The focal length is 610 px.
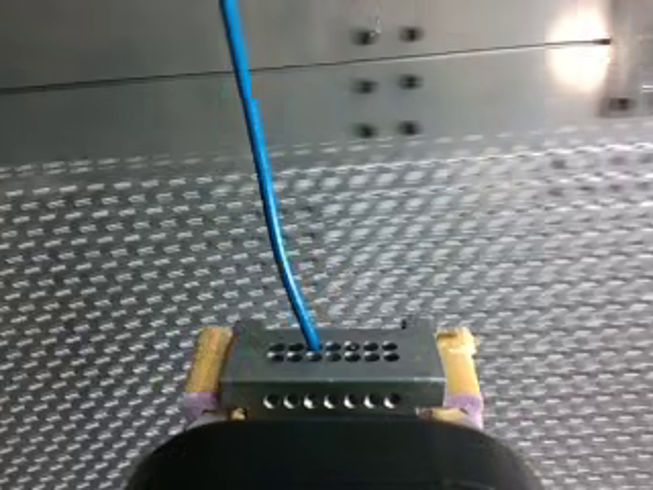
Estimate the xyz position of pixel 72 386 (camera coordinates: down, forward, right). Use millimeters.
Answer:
(117, 504, -209)

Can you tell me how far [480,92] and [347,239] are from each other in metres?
0.138

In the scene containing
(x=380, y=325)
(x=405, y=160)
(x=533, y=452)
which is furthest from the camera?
(x=533, y=452)

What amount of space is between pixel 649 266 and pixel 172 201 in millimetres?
356

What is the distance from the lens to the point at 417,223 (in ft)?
1.481

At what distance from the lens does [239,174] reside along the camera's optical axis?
0.445m

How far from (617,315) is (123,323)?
0.383 m

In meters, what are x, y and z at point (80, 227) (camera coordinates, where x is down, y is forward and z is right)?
(-0.013, 0.461, -0.184)

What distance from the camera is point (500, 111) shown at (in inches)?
16.71

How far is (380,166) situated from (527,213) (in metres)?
0.112

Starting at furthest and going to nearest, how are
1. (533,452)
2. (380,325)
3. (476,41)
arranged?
(533,452) → (380,325) → (476,41)

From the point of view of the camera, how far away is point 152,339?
0.489 meters

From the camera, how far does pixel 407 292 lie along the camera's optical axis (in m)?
0.470

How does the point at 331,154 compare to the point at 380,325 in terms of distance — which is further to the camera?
the point at 380,325

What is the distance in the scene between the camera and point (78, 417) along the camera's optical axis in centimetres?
51.3

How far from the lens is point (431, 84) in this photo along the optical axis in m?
0.421

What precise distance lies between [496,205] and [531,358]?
130mm

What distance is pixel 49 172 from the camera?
0.449m

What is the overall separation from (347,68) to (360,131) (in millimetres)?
43

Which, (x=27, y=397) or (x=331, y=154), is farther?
(x=27, y=397)

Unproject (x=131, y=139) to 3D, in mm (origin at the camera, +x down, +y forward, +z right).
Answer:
(-74, 439, -138)

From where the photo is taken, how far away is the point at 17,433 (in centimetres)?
51.9
